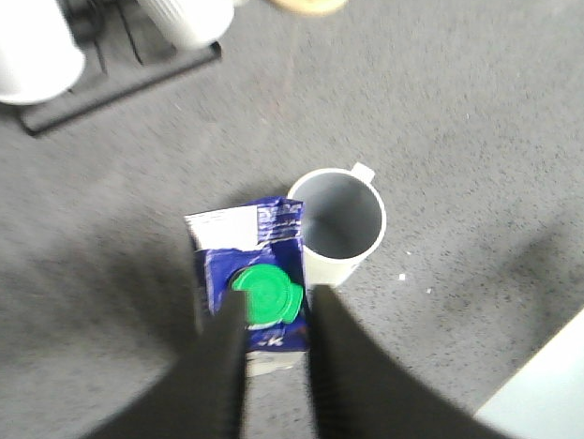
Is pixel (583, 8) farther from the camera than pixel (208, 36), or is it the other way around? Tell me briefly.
My answer is pixel (583, 8).
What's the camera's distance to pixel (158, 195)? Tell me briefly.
Roughly 46.3 cm.
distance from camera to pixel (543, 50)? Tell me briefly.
That's 59.8 cm.
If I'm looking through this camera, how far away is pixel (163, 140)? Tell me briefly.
Roughly 48.8 cm from the viewpoint.
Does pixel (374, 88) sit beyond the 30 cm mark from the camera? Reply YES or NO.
YES.
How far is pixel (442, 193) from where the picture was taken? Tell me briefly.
Looks like 49.9 cm.
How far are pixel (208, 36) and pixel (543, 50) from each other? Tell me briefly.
Roughly 43.8 cm.
